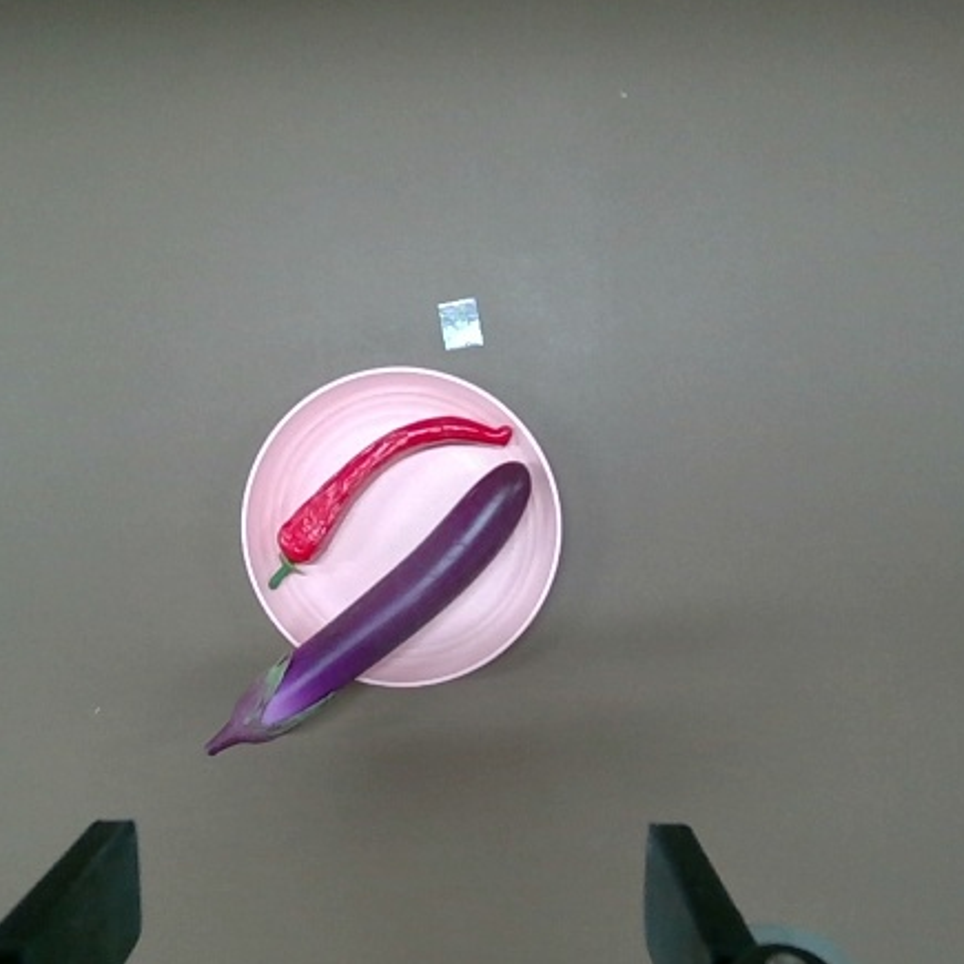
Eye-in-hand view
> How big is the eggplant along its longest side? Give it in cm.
Probably 23.5 cm.
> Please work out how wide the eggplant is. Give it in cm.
Around 3.7 cm, I'd say.
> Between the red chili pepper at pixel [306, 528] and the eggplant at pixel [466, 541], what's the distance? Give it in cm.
Approximately 10.1 cm.
